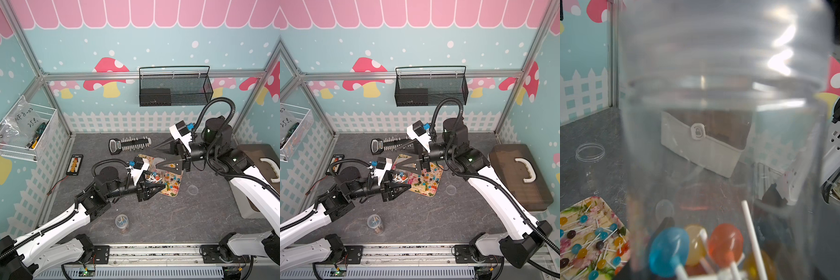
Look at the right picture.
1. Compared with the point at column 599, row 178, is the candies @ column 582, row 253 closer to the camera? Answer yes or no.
Yes
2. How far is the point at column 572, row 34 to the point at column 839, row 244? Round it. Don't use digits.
Eighty-one centimetres
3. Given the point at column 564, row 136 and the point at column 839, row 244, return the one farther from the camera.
The point at column 564, row 136
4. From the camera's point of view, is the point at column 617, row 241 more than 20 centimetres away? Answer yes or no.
Yes
